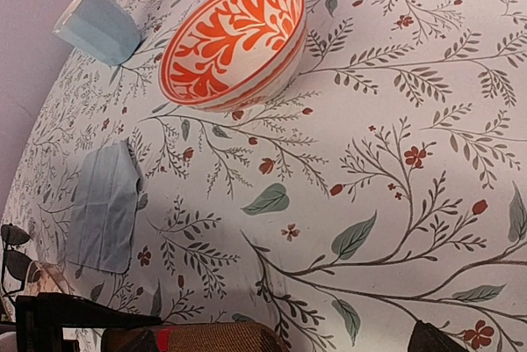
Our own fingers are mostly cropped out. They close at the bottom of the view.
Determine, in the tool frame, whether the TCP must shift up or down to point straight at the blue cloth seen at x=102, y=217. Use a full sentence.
To aim directly at the blue cloth seen at x=102, y=217, the end effector must shift, in its own frame, down.
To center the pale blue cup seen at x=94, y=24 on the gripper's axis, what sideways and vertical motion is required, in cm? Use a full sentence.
The alignment correction needed for the pale blue cup seen at x=94, y=24 in the gripper's own frame is 22.8 centimeters left and 15.8 centimeters up.
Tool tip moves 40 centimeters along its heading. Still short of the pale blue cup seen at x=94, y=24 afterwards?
No.
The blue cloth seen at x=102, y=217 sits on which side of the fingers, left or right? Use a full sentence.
To center on the blue cloth seen at x=102, y=217, the arm must translate left.
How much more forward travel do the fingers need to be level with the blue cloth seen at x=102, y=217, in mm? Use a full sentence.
Depth-wise, along the approach, the blue cloth seen at x=102, y=217 lies in front of the fingers by 173 millimeters.
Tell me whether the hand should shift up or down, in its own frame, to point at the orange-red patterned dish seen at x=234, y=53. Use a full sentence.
To aim directly at the orange-red patterned dish seen at x=234, y=53, the end effector must shift, in its own frame, up.
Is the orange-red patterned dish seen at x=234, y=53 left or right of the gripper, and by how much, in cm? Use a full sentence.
Measured left/right from the fingertips, the orange-red patterned dish seen at x=234, y=53 sits 3.9 centimeters left.
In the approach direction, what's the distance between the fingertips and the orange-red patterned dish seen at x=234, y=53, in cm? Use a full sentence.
To be level with the orange-red patterned dish seen at x=234, y=53, the gripper must still advance 19.1 centimeters.
